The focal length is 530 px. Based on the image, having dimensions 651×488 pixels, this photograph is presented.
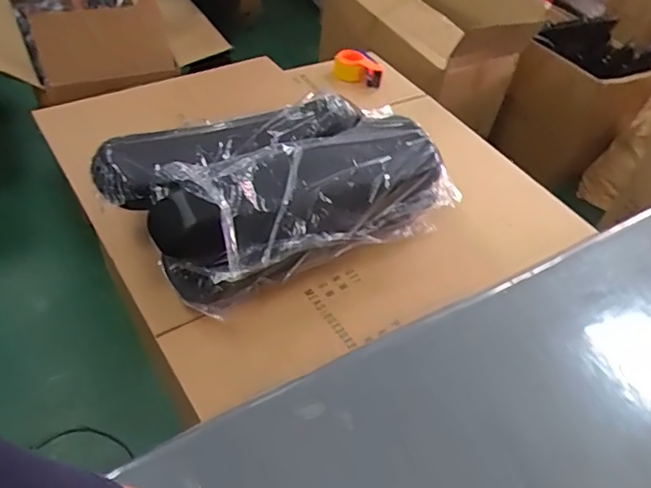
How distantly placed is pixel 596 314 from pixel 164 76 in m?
1.250

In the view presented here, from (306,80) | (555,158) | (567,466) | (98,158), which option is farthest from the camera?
(555,158)

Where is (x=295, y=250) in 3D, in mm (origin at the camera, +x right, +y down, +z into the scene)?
(-56, 13, 985)

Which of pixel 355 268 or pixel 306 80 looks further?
pixel 306 80

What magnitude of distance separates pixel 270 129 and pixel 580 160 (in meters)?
1.597

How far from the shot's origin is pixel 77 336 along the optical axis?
1499 millimetres

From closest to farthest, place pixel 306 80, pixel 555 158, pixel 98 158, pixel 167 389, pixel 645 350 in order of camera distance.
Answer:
pixel 645 350, pixel 98 158, pixel 167 389, pixel 306 80, pixel 555 158

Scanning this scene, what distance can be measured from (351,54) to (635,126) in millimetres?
1174

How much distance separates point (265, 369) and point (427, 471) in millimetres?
495

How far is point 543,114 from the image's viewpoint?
1.971 m

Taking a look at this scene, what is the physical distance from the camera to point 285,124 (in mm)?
1117

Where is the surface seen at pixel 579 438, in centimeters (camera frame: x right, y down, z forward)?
(30.3, 23.3, 63.6)

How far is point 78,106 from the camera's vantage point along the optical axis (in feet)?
4.393

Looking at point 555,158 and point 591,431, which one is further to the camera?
point 555,158

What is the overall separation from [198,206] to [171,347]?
0.276 m

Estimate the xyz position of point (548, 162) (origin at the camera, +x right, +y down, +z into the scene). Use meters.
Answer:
(0.898, -0.331, 2.151)

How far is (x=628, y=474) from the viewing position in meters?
0.616

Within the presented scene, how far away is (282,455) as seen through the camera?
609 millimetres

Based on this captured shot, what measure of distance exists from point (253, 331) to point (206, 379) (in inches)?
5.00

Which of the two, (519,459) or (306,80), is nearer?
(519,459)

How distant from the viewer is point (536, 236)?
1259 mm

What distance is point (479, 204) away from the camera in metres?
1.317

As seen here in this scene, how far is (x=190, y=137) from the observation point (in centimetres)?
107.2
